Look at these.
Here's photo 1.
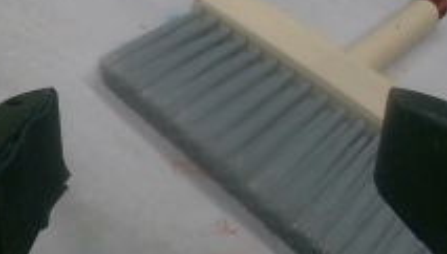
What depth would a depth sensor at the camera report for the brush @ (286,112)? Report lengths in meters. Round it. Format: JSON {"result_m": 0.20}
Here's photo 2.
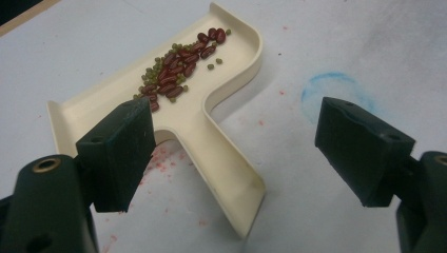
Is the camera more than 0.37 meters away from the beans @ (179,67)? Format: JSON {"result": false}
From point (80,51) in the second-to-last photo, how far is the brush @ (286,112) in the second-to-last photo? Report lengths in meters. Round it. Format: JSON {"result_m": 0.10}
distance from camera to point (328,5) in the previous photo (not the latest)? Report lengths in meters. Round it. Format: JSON {"result_m": 0.31}
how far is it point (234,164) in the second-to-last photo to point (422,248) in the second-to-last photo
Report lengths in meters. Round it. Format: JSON {"result_m": 0.07}
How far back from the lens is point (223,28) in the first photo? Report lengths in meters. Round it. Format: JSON {"result_m": 0.23}
